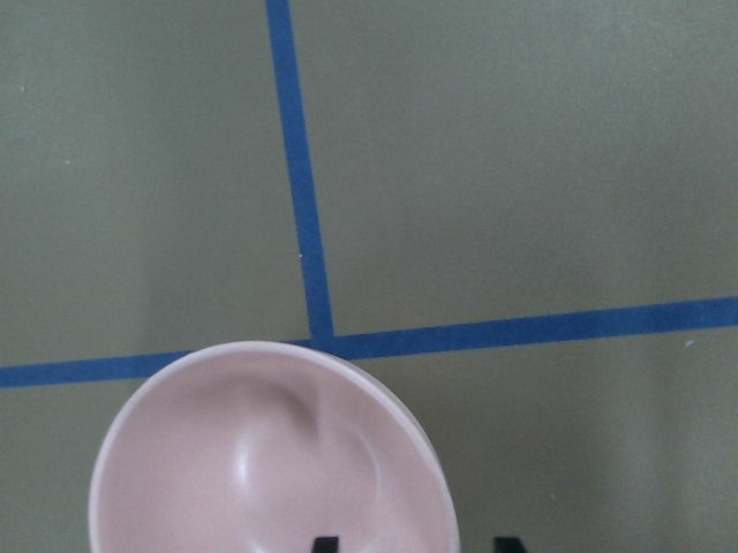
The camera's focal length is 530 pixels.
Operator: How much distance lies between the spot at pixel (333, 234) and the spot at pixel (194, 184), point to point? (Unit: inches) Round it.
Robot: 3
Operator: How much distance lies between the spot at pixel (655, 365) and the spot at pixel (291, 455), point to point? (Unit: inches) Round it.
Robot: 6
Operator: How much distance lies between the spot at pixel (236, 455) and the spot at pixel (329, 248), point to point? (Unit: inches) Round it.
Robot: 4
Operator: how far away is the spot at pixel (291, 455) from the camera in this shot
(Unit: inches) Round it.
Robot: 9
